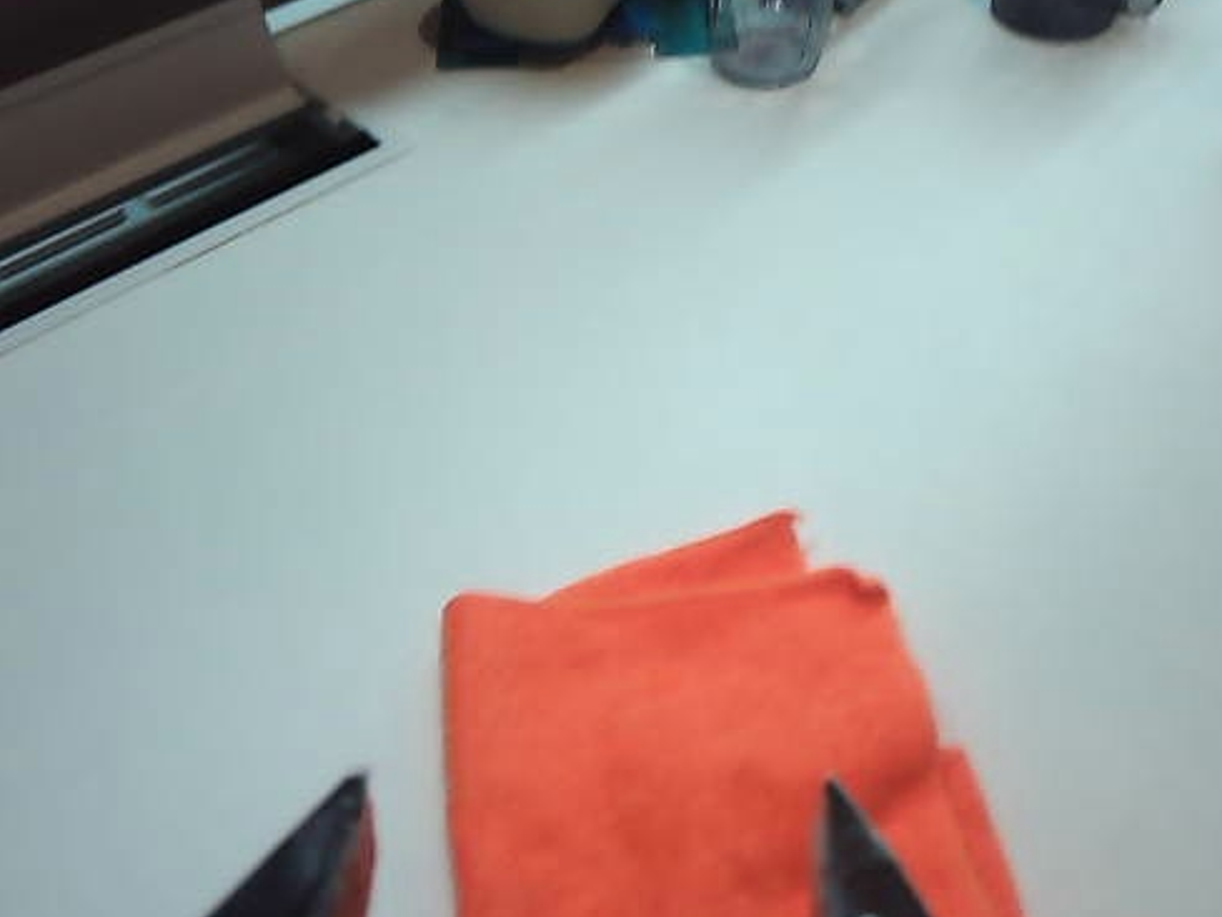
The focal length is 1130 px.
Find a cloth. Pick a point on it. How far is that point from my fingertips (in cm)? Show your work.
Where the fingertips would meet: at (588, 827), depth ≈ 9.5 cm
Cloth: at (679, 745), depth ≈ 35.1 cm
Forward = object depth − fingertip depth = 35.1 − 9.5 = 25.6 cm
Right of the fingertips ≈ 0.3 cm
Down from the fingertips ≈ 7.7 cm
Total distance = √(forward² + right² + down²) = √(25.6² + 0.3² + 7.7²) = 26.7 cm
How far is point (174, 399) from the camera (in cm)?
47.9
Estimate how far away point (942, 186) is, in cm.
56.8
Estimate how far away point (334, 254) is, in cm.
53.9
